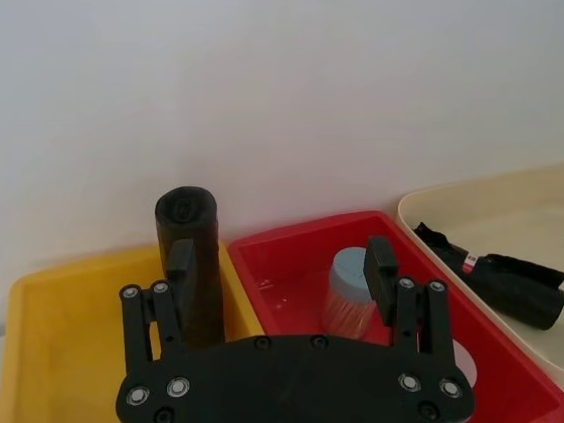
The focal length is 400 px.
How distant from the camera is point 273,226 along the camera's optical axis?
44.0cm

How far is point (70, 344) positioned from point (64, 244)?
96mm

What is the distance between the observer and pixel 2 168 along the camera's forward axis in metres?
0.290

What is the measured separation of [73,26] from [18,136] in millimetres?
91

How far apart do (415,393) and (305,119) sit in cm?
29.2

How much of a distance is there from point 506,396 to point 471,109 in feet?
0.976

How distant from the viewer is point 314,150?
390 mm

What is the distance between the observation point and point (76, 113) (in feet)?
0.941

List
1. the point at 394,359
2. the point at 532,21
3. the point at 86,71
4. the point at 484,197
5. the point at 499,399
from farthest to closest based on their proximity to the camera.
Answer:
the point at 484,197 → the point at 532,21 → the point at 499,399 → the point at 86,71 → the point at 394,359

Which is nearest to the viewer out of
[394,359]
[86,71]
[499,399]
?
[394,359]

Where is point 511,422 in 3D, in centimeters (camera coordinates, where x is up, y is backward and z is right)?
(-17.3, -32.5, 18.7)

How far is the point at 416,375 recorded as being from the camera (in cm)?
10.7

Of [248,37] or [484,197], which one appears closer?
[248,37]

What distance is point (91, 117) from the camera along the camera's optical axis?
293 mm

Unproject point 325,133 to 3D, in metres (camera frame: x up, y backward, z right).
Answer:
(0.075, -0.382, 0.041)

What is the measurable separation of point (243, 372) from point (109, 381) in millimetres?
293

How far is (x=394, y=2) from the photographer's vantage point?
1.097 ft

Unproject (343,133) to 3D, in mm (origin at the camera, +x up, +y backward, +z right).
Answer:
(77, -392, 60)

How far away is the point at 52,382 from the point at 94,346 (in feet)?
0.148

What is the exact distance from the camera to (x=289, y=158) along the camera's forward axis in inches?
15.09

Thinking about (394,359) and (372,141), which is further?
(372,141)

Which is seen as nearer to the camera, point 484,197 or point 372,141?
point 372,141

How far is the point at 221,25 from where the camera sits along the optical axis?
0.283 meters
